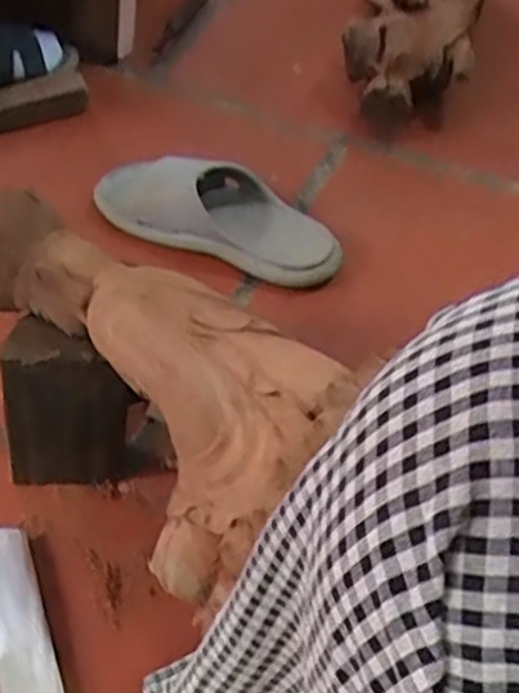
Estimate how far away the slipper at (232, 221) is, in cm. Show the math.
Edge pixels: (102, 177), (342, 260)
Physical span across the view ≈ 26.2 cm
Apparent span = √((342 - 102)² + (260 - 177)²) = 254 px
Focal length ≈ 810 px
Distance from the camera = focal length × physical span / apparent span = 810 × 26.2 / 254 = 83.6 cm
